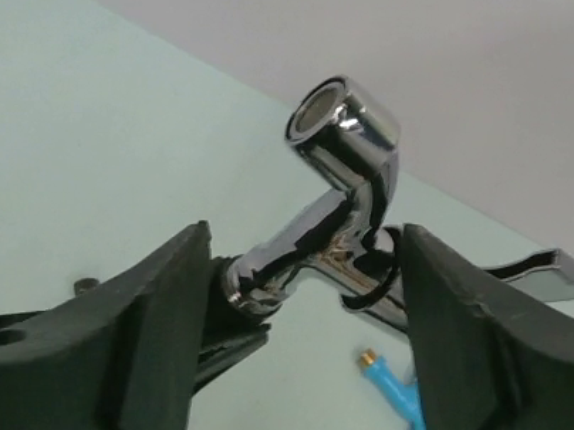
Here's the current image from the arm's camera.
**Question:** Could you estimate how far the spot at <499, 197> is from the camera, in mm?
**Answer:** 764 millimetres

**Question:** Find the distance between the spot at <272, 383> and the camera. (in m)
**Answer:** 0.569 metres

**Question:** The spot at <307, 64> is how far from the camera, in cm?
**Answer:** 73.2 centimetres

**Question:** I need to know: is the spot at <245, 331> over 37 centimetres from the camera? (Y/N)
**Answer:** N

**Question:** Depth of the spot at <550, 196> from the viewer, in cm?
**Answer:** 72.9 centimetres

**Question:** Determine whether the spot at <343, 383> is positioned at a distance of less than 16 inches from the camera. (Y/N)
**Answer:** N

